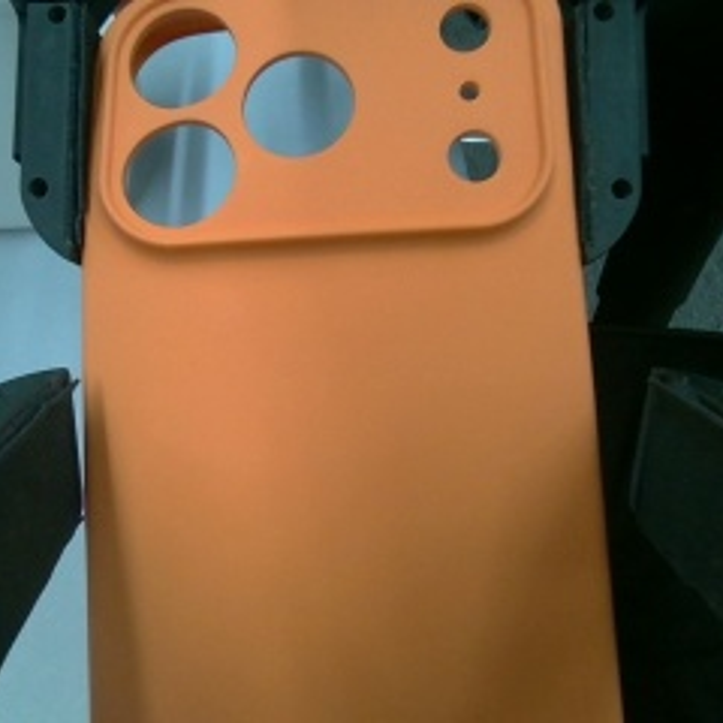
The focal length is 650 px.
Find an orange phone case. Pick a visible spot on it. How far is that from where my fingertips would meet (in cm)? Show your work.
Where the fingertips would meet: at (345, 399), depth: about 11.2 cm
Orange phone case: at (344, 525), depth: about 8.3 cm
Forward = object depth - fingertip depth = 8.3 - 11.2 = -2.9 cm
Right of the fingertips: about -0.3 cm
Down from the fingertips: about 1.4 cm
Straight-line distance = sqrt(forward^2 + right^2 + down^2) = sqrt((-2.9)^2 + (-0.3)^2 + 1.4^2) = 3.2 cm
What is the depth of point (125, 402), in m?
0.096
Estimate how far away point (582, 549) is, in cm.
8.1
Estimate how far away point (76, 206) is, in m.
0.095
